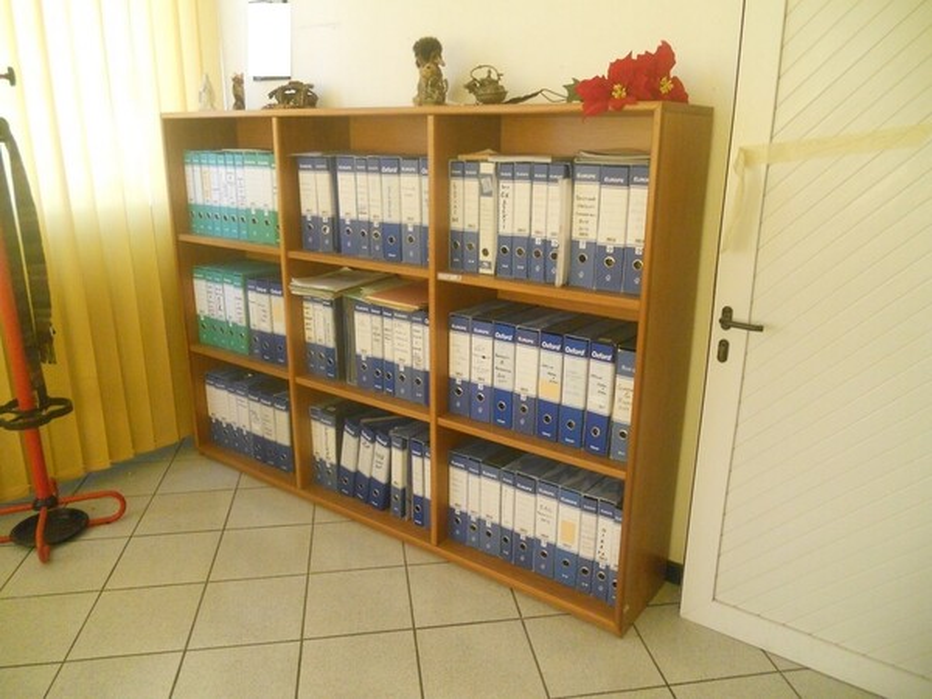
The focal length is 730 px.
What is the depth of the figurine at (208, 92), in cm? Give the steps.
Endpoints: (205, 73), (208, 110)
Physical size ~ 15.6 cm
Size in pixels = sqrt((208 - 205)**2 + (110 - 73)**2) = 37 px
Depth = focal length * physical size / size in pixels = 730 * 15.6 / 37 = 307.8 cm
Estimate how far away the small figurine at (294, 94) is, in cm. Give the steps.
Endpoints: (267, 95), (317, 95)
Physical size ~ 19.4 cm
Size in pixels = 317 - 267 = 50 px
Depth = focal length * physical size / size in pixels = 730 * 19.4 / 50 = 283.2 cm
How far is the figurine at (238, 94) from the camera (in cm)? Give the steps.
Endpoints: (236, 73), (238, 110)
Physical size ~ 15.3 cm
Size in pixels = sqrt((238 - 236)**2 + (110 - 73)**2) = 37 px
Depth = focal length * physical size / size in pixels = 730 * 15.3 / 37 = 301.9 cm
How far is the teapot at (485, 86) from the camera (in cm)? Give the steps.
Endpoints: (463, 86), (505, 86)
Physical size ~ 13.0 cm
Size in pixels = 505 - 463 = 42 px
Depth = focal length * physical size / size in pixels = 730 * 13.0 / 42 = 226.0 cm
